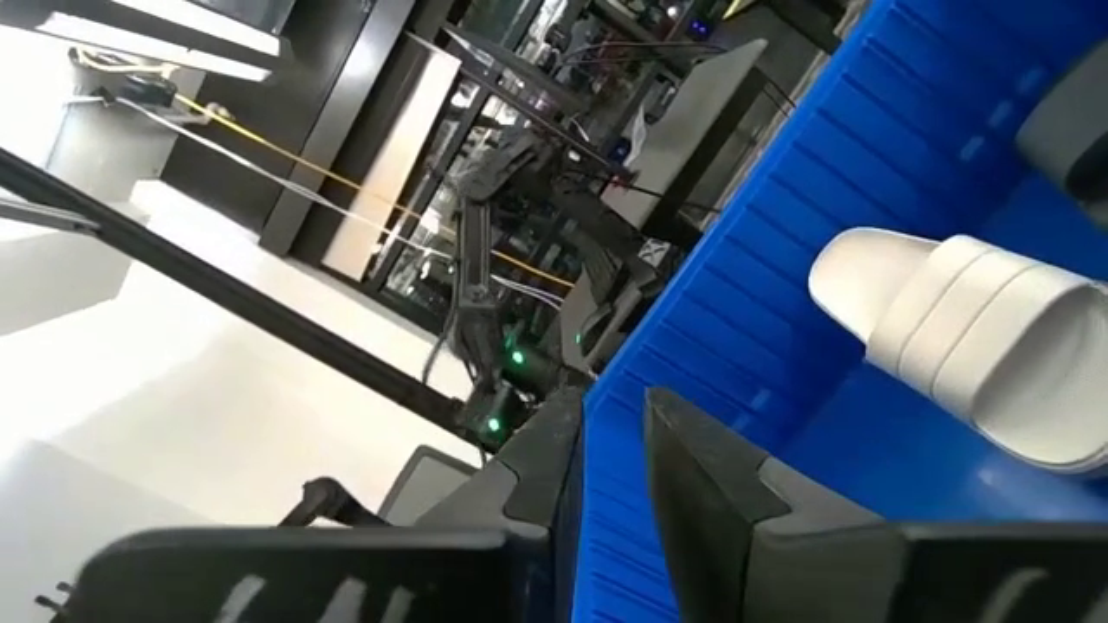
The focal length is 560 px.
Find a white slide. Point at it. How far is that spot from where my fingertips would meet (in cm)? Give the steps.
Where the fingertips would meet: at (617, 407), depth ~ 10.9 cm
White slide: at (979, 322), depth ~ 30.8 cm
Forward = object depth - fingertip depth = 30.8 - 10.9 = 19.9 cm
Right of the fingertips ~ 22.0 cm
Down from the fingertips ~ -1.2 cm
Straight-line distance = sqrt(forward**2 + right**2 + down**2) = sqrt(19.9**2 + 22.0**2 + (-1.2)**2) = 29.7 cm
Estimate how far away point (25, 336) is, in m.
2.867
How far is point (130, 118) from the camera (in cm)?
282.3
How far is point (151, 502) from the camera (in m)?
2.764
